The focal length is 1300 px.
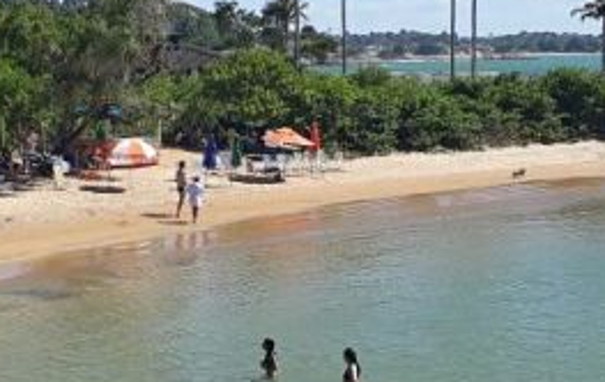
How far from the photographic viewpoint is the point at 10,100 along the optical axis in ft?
127

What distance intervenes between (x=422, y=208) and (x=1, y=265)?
16.3 meters

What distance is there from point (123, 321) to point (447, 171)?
86.6ft

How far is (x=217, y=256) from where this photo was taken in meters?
33.0

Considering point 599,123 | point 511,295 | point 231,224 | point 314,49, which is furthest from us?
point 314,49

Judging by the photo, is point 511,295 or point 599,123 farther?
point 599,123

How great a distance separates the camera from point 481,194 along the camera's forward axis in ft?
152

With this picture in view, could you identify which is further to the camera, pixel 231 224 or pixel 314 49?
pixel 314 49

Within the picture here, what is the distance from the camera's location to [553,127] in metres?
58.2

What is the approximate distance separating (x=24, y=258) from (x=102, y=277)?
8.80 ft

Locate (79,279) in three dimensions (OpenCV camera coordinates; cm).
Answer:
(-514, 204, 2963)

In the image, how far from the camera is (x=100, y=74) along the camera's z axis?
130 feet

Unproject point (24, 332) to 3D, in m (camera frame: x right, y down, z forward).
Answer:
(-5.34, 2.71, 24.55)

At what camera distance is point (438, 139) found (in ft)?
177

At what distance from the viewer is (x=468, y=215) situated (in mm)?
41292

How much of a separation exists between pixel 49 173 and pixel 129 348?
1786 cm

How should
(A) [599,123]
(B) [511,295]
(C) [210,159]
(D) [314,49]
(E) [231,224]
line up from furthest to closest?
1. (D) [314,49]
2. (A) [599,123]
3. (C) [210,159]
4. (E) [231,224]
5. (B) [511,295]

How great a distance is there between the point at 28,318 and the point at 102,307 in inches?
70.7

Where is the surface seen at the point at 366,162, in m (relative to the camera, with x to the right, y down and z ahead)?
(2.44, -1.08, 49.55)

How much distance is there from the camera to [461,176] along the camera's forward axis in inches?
1962

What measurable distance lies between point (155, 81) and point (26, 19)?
10779 mm

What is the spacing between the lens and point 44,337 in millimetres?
24268
